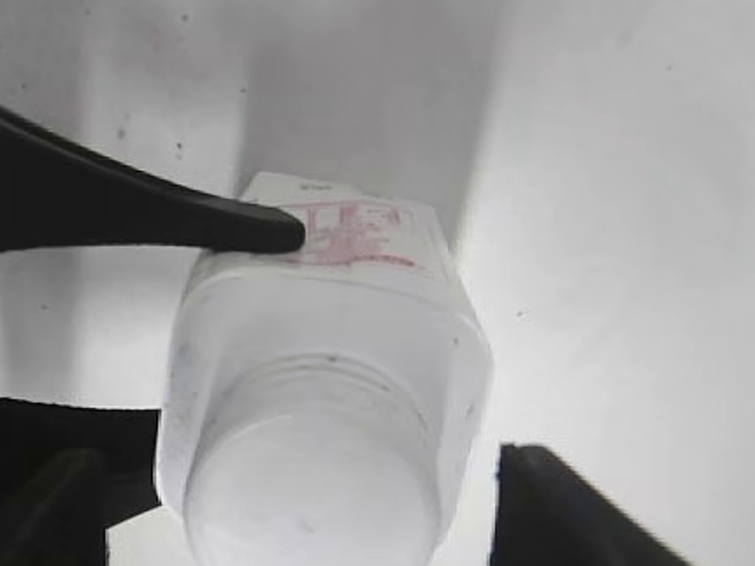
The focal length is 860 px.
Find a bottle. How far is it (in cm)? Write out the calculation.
Pixel: (330, 362)
Endpoints: (169, 371), (471, 439)
Apparent size = √((471 − 169)² + (439 − 371)²) = 310 px
Actual size ≈ 5.6 cm
Distance from the camera = focal length × actual size ÷ apparent size = 860 × 5.6 ÷ 310 = 15.5 cm
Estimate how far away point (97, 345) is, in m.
0.262
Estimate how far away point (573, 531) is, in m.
0.093
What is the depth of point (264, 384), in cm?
13.8
